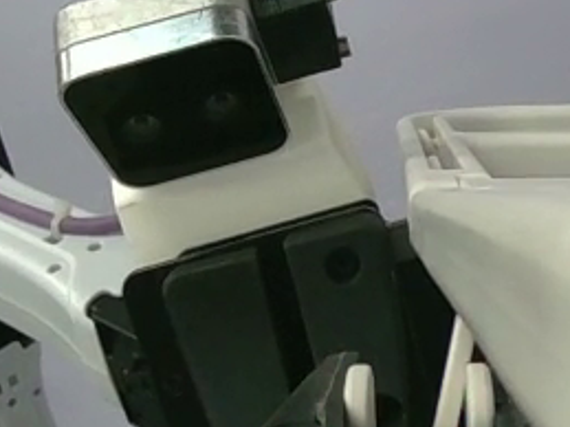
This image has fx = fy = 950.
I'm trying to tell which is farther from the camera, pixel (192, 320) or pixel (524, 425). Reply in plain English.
Looks like pixel (192, 320).
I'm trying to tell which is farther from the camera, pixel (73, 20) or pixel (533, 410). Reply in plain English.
Looks like pixel (73, 20).
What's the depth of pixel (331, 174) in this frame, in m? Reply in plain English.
Somewhere near 0.23 metres.
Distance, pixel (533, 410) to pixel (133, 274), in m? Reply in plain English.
My estimate is 0.14 metres.
